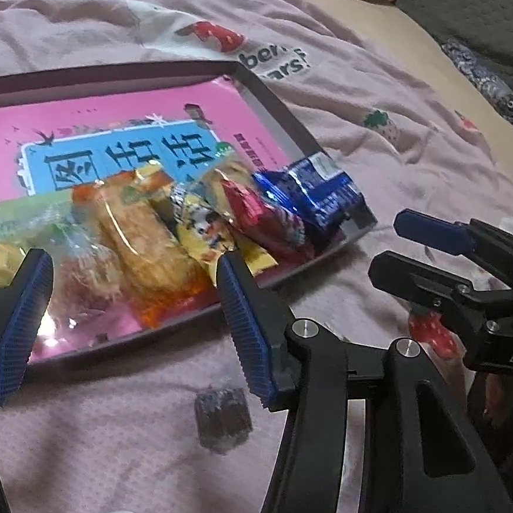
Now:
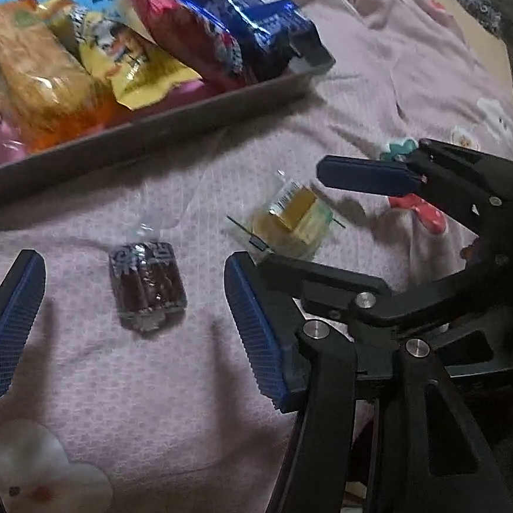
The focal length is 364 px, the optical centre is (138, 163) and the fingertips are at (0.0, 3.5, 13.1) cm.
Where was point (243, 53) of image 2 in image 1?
[306, 230]
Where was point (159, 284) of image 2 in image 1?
[236, 419]
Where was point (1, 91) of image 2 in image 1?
[121, 271]
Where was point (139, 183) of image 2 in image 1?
[220, 339]
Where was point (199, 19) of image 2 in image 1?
[277, 209]
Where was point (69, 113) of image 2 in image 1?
[174, 290]
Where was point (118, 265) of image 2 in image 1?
[206, 404]
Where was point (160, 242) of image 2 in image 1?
[238, 388]
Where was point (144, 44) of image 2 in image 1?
[234, 234]
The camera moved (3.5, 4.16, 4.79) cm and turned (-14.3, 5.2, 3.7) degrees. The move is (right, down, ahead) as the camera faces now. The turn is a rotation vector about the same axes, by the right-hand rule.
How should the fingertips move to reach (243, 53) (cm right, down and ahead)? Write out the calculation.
In image 1: (306, 230)
Lens distortion: too large to triangulate
Depth by eye ≈ 19.3 cm
Right of the camera ≈ 5.9 cm
Down from the camera ≈ -6.3 cm
Offset = (right, down, depth) - fingertips = (5.9, -6.3, 19.3) - (0.0, 3.5, 13.1) = (5.9, -9.8, 6.2) cm
If I closed now, would that point be between the fingertips? no
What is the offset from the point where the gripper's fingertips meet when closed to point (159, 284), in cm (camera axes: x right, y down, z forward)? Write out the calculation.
In image 1: (236, 419)
Lens distortion: too large to triangulate
Depth by eye ≈ 13.6 cm
Right of the camera ≈ 0.8 cm
Down from the camera ≈ 4.7 cm
Offset = (right, down, depth) - fingertips = (0.8, 4.7, 13.6) - (0.0, 3.5, 13.1) = (0.8, 1.2, 0.5) cm
If I closed now, would that point be between the fingertips? maybe
